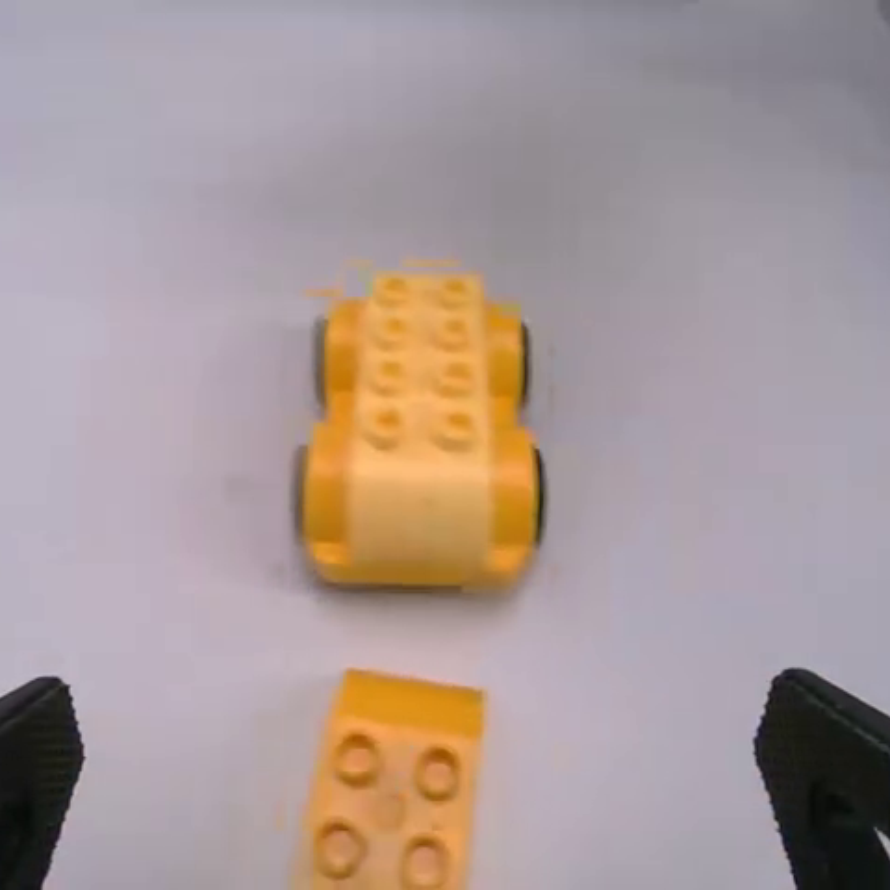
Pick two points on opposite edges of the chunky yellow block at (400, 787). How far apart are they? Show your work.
Physical size ~ 3.0 cm
Endpoints: (316, 778), (472, 795)
Apparent size = sqrt((472 - 316)**2 + (795 - 778)**2) = 157 px
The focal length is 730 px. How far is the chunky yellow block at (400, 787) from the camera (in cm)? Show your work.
Depth = focal length * physical size / apparent size = 730 * 3.0 / 157 = 13.9 cm
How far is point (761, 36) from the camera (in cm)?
39.2
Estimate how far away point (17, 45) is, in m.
0.381
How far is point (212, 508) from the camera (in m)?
0.202
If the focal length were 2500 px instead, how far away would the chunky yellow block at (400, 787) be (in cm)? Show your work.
Depth = focal length * physical size / apparent size = 2500 * 3.0 / 157 = 47.8 cm
